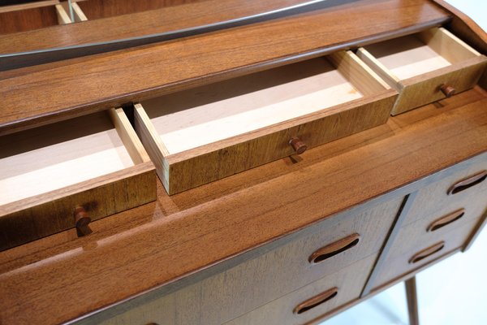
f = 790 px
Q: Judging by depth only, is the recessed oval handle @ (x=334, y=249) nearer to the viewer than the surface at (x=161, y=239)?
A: Nope
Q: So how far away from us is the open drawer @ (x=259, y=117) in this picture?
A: Roughly 113.0 centimeters
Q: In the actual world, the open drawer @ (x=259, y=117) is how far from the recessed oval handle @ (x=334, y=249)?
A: Roughly 22.2 centimeters
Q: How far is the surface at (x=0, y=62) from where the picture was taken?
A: Roughly 104.0 centimeters
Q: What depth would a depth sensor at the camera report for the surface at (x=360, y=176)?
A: Roughly 109.7 centimeters
